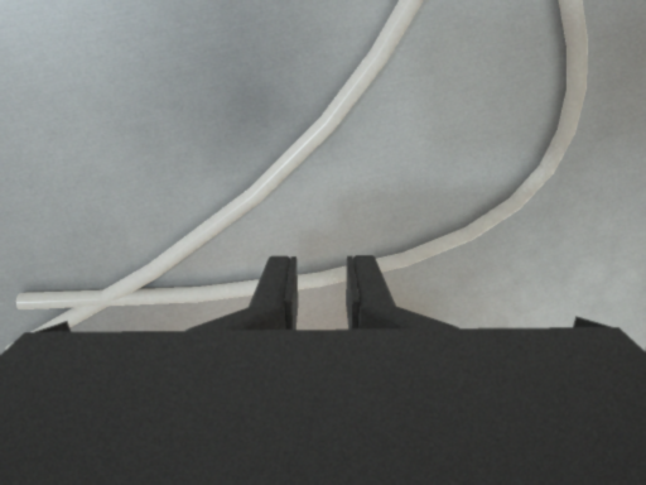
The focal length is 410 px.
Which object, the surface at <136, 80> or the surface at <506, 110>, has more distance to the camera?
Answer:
It would be the surface at <506, 110>.
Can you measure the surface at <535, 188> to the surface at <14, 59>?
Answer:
About 0.190 metres, straight-line.
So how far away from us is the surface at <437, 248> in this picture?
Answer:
That's 0.182 metres.
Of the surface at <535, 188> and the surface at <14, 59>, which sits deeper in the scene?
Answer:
The surface at <535, 188>.
